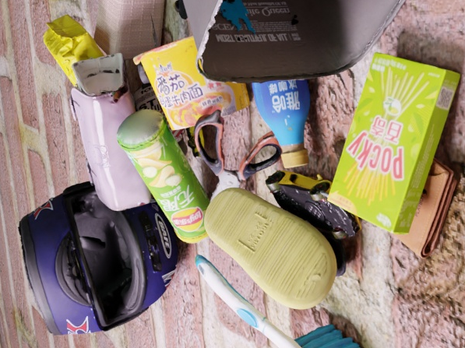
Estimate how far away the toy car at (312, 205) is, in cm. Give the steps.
Endpoints: (270, 175), (359, 229)
Real span ≈ 11.9 cm
Span in pixels = sqrt((359 - 270)^2 + (229 - 175)^2) = 104 px
Focal length ≈ 710 px
Depth = focal length * real span / span in pixels = 710 * 11.9 / 104 = 81.2 cm
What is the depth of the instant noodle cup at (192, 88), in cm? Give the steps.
Endpoints: (182, 38), (226, 115)
Real span ≈ 11.6 cm
Span in pixels = sqrt((226 - 182)^2 + (115 - 38)^2) = 89 px
Depth = focal length * real span / span in pixels = 710 * 11.6 / 89 = 92.5 cm
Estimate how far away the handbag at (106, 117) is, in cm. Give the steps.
Endpoints: (91, 58), (128, 209)
Real span ≈ 23.4 cm
Span in pixels = sqrt((128 - 91)^2 + (209 - 58)^2) = 155 px
Depth = focal length * real span / span in pixels = 710 * 23.4 / 155 = 107.2 cm
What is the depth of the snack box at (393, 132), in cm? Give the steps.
Endpoints: (418, 62), (366, 220)
Real span ≈ 15.8 cm
Span in pixels = sqrt((418 - 366)^2 + (220 - 62)^2) = 166 px
Depth = focal length * real span / span in pixels = 710 * 15.8 / 166 = 67.6 cm
